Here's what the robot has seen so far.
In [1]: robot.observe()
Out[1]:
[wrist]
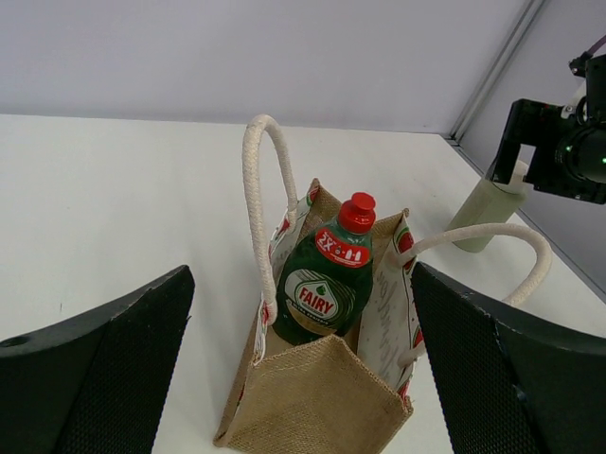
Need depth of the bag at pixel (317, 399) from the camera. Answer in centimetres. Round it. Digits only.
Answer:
28
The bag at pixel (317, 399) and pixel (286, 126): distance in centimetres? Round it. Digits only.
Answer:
60
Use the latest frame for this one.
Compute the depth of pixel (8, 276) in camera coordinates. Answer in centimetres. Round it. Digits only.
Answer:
38
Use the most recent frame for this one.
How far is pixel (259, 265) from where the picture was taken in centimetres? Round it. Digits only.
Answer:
25
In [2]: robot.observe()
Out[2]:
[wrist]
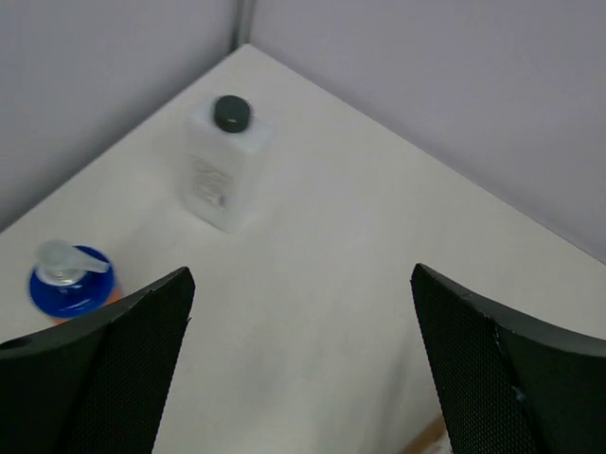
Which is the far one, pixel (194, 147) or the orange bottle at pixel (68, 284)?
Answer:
pixel (194, 147)
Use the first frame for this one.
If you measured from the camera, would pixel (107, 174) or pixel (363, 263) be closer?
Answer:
pixel (363, 263)
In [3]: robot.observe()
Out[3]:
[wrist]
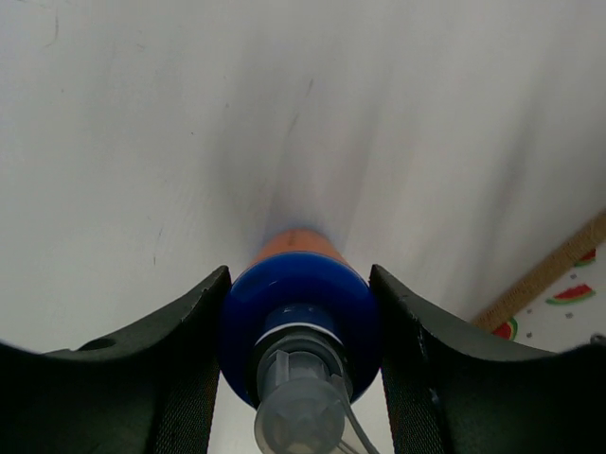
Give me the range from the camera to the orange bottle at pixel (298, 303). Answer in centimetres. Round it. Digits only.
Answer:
11
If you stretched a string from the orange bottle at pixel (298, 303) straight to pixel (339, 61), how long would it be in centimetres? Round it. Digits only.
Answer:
18
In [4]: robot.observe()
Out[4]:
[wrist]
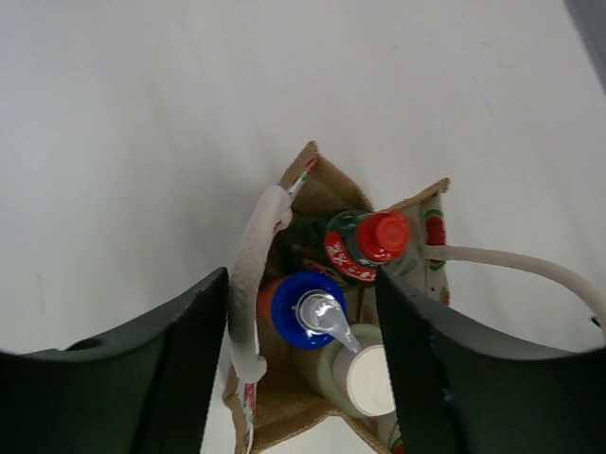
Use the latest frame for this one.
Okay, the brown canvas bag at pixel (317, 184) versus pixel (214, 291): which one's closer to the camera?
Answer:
pixel (214, 291)
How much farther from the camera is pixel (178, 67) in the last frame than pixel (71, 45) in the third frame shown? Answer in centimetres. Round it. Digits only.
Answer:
18
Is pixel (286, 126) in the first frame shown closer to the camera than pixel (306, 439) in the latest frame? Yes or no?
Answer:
No
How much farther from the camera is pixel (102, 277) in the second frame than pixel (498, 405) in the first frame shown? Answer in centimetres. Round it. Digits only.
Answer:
17
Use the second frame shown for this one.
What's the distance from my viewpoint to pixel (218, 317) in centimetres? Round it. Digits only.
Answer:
40
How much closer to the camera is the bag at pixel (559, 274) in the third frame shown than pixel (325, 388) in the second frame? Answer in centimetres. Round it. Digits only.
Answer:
16
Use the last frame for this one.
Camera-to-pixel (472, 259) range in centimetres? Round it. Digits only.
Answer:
26
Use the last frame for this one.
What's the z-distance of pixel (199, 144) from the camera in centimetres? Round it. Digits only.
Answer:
39
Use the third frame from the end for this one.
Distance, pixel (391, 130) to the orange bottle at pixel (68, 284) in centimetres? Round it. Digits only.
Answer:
56
